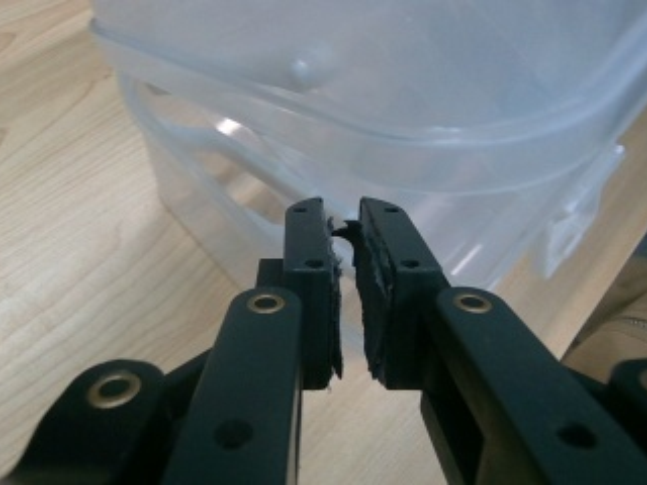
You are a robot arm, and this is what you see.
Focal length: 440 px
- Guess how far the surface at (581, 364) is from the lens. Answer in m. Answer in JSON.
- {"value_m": 0.290}
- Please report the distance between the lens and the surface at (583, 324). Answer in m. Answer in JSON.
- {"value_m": 0.326}
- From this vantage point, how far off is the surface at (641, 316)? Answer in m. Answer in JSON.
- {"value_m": 0.294}
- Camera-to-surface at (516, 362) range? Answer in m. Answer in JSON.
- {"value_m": 0.064}
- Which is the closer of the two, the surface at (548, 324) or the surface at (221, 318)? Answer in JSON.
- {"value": "surface at (221, 318)"}
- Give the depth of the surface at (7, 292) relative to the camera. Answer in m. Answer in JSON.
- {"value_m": 0.236}
